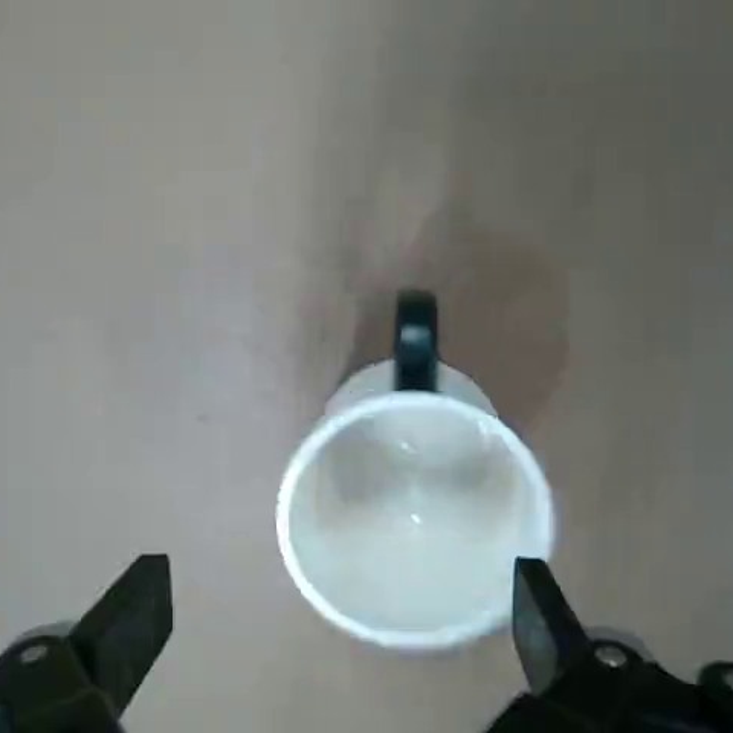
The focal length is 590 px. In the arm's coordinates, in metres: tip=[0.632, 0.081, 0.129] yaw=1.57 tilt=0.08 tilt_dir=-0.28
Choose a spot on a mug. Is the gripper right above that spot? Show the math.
Mug: pixel (413, 497)
Where the gripper would land: (369, 427)
Error right in the picture ≈ 0.021 m
Error up in the picture ≈ -0.036 m
Picture right, in the arm's axes = (cos(yaw), sin(yaw)) = (cos(1.57), sin(1.57)) = (0.001, 1.000)
Picture up, in the arm's axes = (-sin(yaw), cos(yaw)) = (-1.000, 0.001)
Move = error right × picture right + error up × picture up = 0.021 × (0.001, 1.000) + (-0.036) × (-1.000, 0.001) = (0.036, 0.021) m
Goal = tip + move = (0.632, 0.081) + (0.036, 0.021) = (0.668, 0.102) m
Length of the move = √(0.036² + 0.021²) = 0.042 m
Lined up (within 0.02 m)? 0.042 ≥ 0.02, so no
